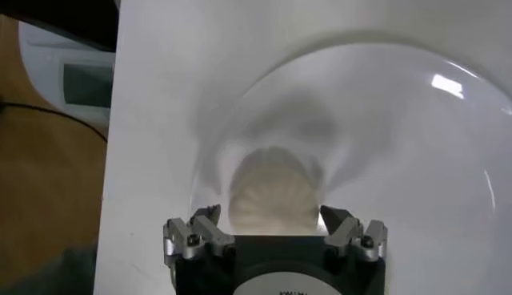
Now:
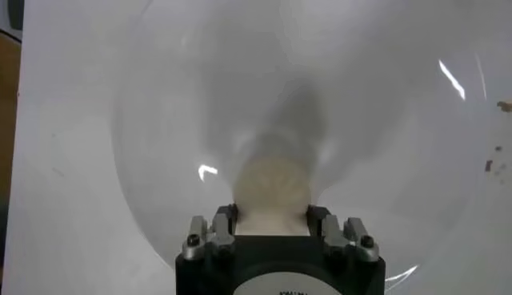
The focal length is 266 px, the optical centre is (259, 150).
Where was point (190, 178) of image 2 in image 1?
hidden
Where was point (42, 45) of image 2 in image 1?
[123, 153]
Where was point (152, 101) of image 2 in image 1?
[224, 200]
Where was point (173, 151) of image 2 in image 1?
hidden
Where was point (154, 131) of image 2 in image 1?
[227, 227]
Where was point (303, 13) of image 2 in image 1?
[357, 110]
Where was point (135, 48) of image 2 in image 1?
[209, 157]
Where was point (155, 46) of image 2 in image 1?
[226, 153]
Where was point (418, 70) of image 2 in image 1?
[475, 152]
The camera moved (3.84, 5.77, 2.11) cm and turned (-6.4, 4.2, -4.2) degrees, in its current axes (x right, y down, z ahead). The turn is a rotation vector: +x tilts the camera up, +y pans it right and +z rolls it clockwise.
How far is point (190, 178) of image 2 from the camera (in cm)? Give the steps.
Same point in image 1: hidden, so can't triangulate
Depth ≈ 24.4 cm
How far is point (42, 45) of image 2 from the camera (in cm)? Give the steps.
Same point in image 1: (123, 153)
Lens distortion: small
Corrected for the turn = (123, 153) rotated by (6.4, -4.2, 4.2) degrees = (98, 111)
Disparity in y = 111 - 45 = 66 px
Pixels from centre = 111 - 150 = -39 px
Depth = (focal length * move down - pixels from centre * move ahead) / disparity = (266 * 5.77 - (-39) * 2.11) / 66 = (1534.82 - (-82.29)) / 66 = 1617.11 / 66 = 24.5 cm
